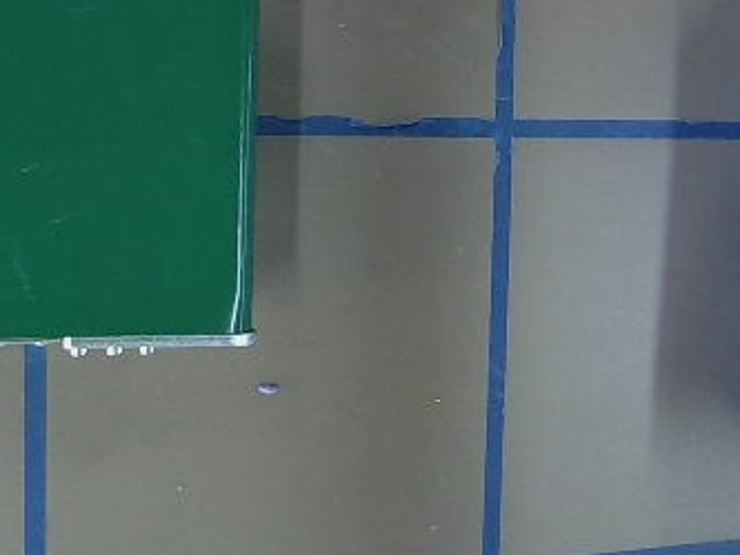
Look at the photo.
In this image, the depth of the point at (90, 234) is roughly 407 millimeters.
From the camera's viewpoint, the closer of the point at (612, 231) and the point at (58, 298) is the point at (58, 298).
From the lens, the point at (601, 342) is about 575 millimeters away.
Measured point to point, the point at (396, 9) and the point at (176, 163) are 158 millimeters apart.
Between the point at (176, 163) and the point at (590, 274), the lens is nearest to the point at (176, 163).
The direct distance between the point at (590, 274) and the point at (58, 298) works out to 292 millimeters.
